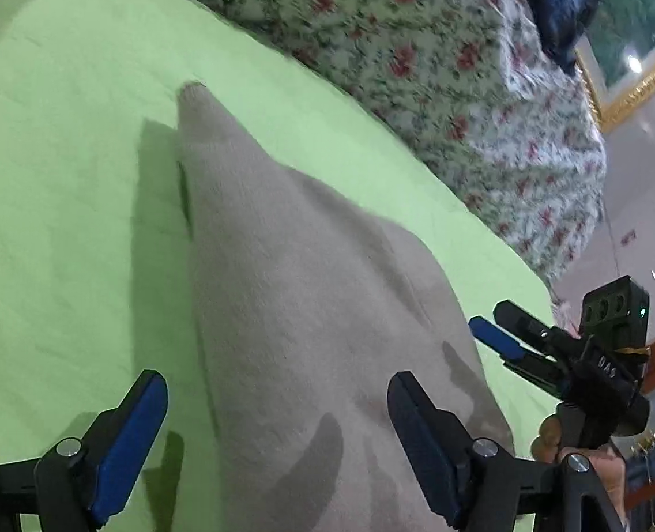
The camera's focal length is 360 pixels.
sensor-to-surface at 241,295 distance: 14.0 cm
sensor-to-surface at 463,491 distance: 6.3 cm
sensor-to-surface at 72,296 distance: 13.1 cm
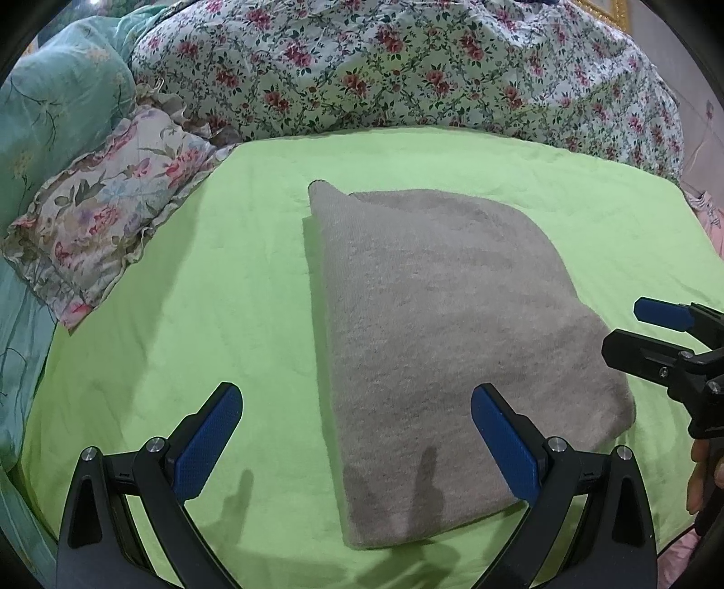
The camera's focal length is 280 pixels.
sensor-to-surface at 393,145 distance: 40.2 cm
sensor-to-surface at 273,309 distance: 26.1 cm
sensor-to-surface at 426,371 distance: 16.1 cm
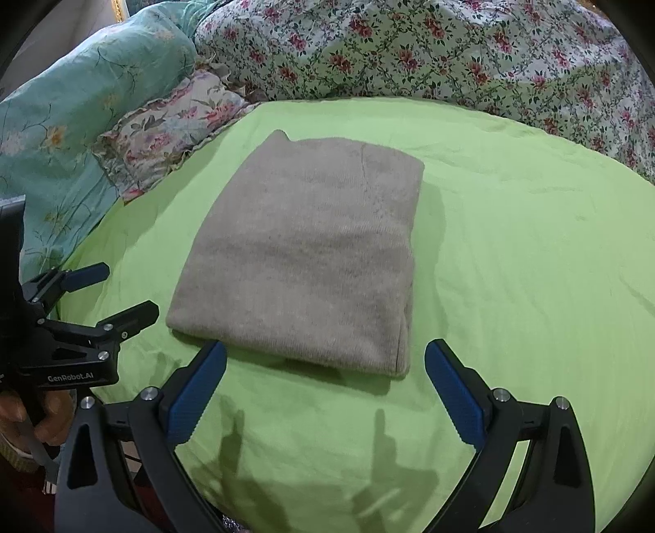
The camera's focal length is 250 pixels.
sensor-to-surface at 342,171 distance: 26.5 cm
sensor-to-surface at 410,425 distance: 15.8 cm
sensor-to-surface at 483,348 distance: 17.6 cm
